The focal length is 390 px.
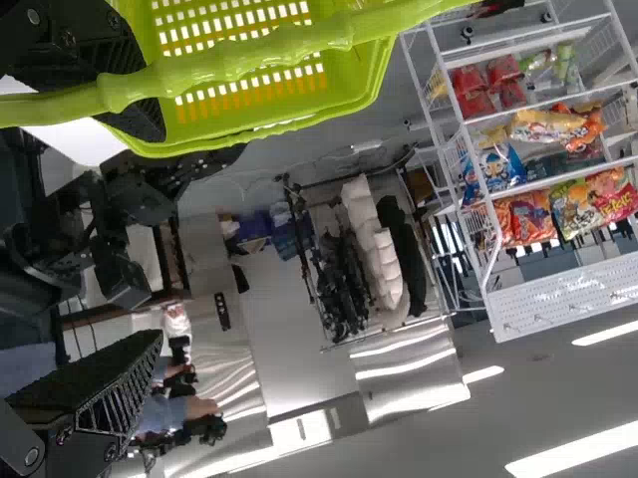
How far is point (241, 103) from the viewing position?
424mm

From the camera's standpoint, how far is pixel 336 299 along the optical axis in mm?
3294

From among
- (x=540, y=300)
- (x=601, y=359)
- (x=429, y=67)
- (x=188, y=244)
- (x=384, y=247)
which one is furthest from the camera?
(x=601, y=359)

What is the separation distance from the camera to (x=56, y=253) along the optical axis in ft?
1.445

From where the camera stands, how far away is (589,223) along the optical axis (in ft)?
5.093

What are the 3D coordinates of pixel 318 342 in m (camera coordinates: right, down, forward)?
(0.004, 1.389, 5.084)

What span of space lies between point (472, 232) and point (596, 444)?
2.497 meters

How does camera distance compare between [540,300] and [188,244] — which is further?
[188,244]

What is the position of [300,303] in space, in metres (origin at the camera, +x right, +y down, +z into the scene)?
(-0.230, 0.890, 5.125)

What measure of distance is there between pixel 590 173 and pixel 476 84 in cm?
56.0

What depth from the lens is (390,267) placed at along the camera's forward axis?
10.550 feet

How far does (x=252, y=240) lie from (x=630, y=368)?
4.327m

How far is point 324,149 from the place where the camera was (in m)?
3.136

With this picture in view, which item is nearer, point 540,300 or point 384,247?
point 540,300

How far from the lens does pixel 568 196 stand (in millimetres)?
1528

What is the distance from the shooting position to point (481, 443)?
340.4 centimetres

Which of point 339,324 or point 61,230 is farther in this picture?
point 339,324

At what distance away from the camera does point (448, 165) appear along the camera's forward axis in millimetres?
1660

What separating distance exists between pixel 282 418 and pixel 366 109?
9.525ft

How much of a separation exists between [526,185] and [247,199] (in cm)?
287.7

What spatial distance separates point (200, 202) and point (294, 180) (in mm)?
877

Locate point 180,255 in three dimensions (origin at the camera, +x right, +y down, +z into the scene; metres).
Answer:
(-0.708, 0.104, 2.018)

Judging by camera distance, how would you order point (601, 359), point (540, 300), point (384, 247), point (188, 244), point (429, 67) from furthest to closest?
point (601, 359) → point (188, 244) → point (384, 247) → point (429, 67) → point (540, 300)
